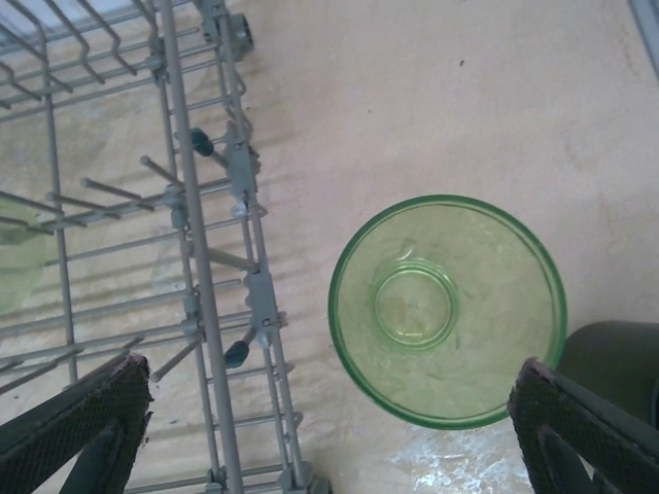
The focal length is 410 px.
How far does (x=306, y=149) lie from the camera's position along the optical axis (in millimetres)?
307

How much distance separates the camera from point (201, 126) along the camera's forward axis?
31.9cm

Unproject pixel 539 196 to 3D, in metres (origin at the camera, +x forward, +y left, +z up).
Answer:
(0.281, -0.148, 0.034)

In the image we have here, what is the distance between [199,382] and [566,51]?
14.14 inches

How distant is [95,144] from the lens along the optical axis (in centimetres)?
32.9

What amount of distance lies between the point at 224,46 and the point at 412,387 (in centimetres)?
21.0

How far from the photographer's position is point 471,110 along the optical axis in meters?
0.296

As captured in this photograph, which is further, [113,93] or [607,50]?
[113,93]

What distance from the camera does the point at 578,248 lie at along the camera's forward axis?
273 mm

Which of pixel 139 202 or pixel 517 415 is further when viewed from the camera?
pixel 139 202

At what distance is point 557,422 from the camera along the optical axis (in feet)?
0.256

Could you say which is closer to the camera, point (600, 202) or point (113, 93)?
point (600, 202)

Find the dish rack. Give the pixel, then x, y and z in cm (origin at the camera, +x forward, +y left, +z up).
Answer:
(196,257), at (13.5, 4.4, -0.4)

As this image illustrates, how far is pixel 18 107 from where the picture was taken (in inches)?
13.43

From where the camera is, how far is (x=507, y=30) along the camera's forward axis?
0.992ft

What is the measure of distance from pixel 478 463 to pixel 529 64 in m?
0.282

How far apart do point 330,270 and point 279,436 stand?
118 mm

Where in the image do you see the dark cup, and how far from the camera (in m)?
(619, 360), 0.202 m

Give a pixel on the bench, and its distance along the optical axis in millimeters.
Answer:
(432, 93), 302 millimeters

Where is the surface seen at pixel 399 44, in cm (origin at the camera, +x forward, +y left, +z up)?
(31.2, -5.6, 15.4)
